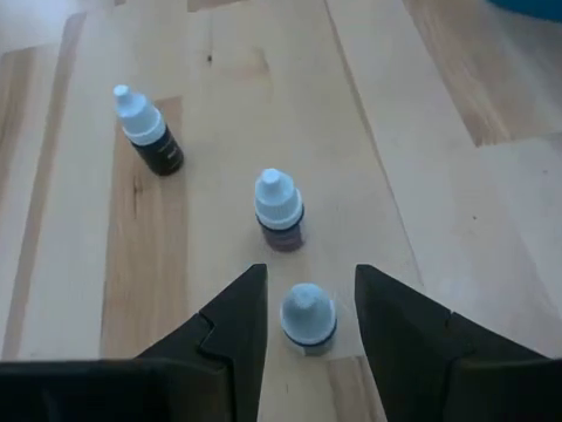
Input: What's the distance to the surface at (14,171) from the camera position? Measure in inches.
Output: About 8.0 in.
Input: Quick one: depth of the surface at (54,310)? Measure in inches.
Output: About 6.5 in.
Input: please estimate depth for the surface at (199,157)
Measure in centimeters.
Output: About 19.4 cm.
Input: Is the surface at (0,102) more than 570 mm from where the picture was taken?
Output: Nope.
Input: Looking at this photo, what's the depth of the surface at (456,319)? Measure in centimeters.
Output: About 7.2 cm.
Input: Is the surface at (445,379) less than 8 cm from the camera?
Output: Yep.
